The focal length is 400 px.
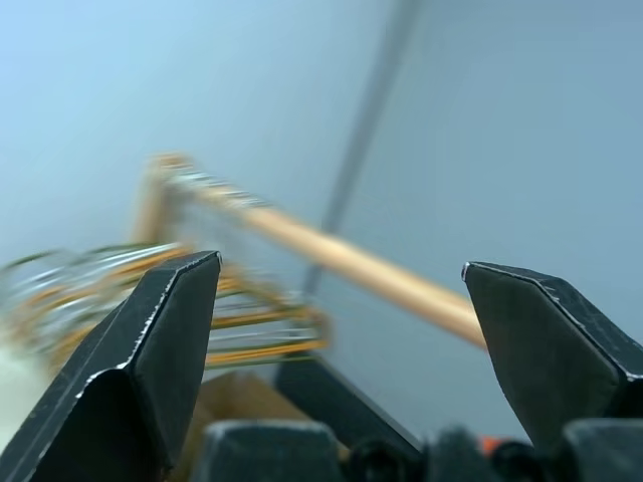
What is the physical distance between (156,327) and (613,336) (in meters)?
0.07

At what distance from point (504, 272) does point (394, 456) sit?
5.1cm

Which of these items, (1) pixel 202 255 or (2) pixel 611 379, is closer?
(2) pixel 611 379

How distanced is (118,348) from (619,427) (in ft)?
0.23

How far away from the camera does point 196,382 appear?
7.9 cm

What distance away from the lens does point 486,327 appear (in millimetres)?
95

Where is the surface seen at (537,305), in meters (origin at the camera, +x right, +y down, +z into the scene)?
(0.042, 0.013, 0.075)

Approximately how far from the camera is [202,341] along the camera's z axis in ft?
0.28

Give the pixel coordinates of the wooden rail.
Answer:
(373, 271)

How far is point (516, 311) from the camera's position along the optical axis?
0.267ft

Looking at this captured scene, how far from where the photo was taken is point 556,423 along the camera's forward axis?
0.230 ft

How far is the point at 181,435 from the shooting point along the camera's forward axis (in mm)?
70

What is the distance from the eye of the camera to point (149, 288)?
72mm

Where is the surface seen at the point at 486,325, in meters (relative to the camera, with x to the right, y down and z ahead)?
(0.041, 0.021, 0.095)

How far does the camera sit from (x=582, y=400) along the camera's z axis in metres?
0.06
